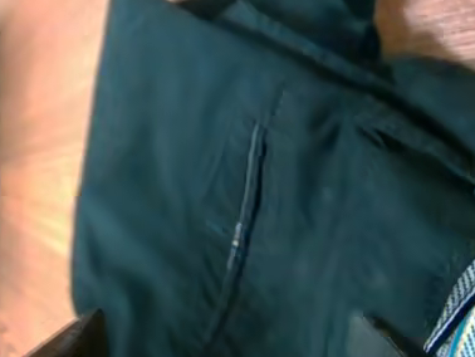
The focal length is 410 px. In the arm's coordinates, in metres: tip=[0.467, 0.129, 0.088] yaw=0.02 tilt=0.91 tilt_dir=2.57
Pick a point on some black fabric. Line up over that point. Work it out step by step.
Black fabric: pixel (290, 208)
Going straight down, the gripper lands at: (412, 275)
Offset right in the image ≈ -0.061 m
Offset up in the image ≈ 0.025 m
Image right, in the arm's axes = (cos(yaw), sin(yaw)) = (cos(0.02), sin(0.02)) = (1.000, 0.020)
Image up, in the arm's axes = (-sin(yaw), cos(yaw)) = (-0.020, 1.000)
Move = offset right × image right + offset up × image up = -0.061 × (1.000, 0.020) + 0.025 × (-0.020, 1.000) = (-0.061, 0.024) m
Target = tip + move = (0.467, 0.129) + (-0.061, 0.024) = (0.406, 0.153) m
Length of the move = √((-0.061)² + 0.024²) = 0.066 m
Lined up already (within 0.02 m)? 0.066 ≥ 0.02, so no
